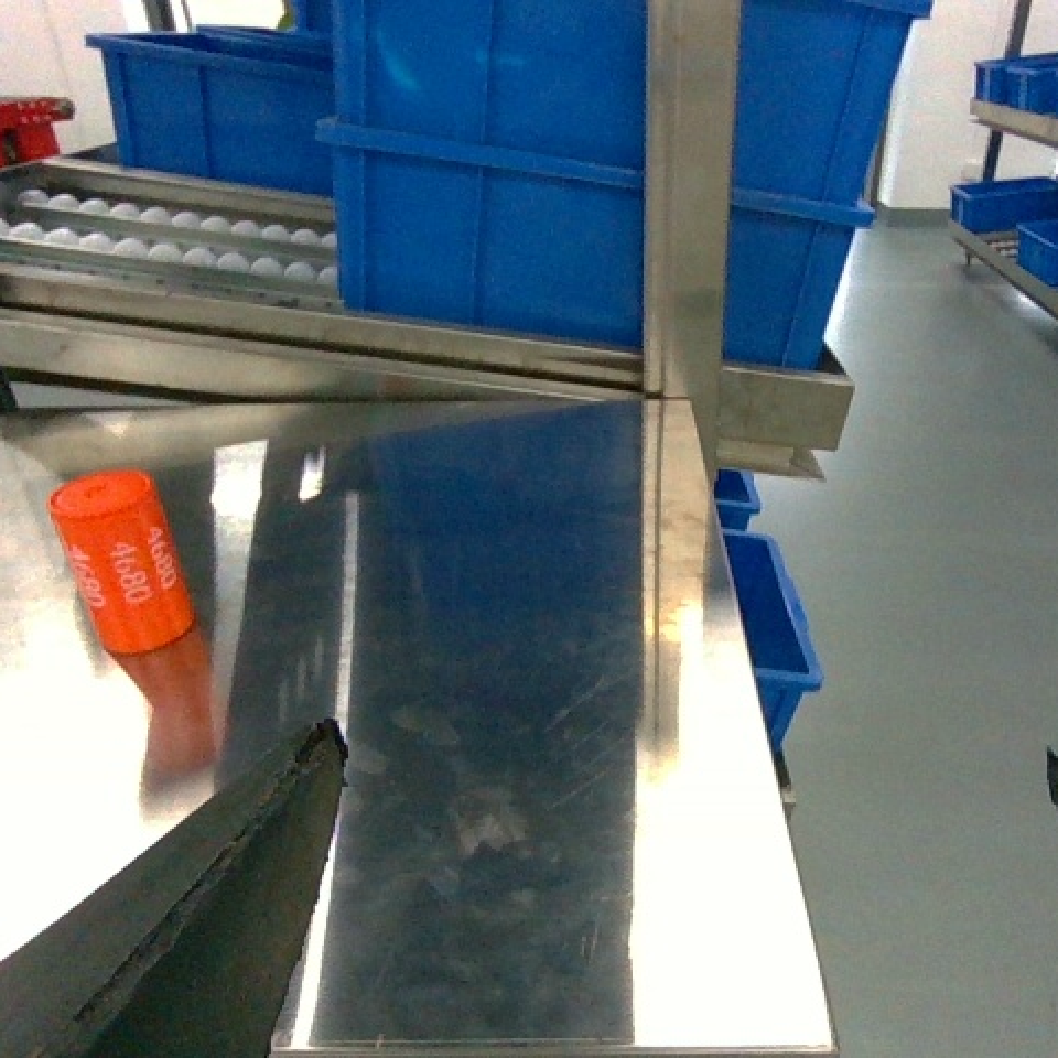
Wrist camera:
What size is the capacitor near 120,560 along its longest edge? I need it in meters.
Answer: 0.094 m
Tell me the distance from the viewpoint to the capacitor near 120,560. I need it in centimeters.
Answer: 42.4 cm
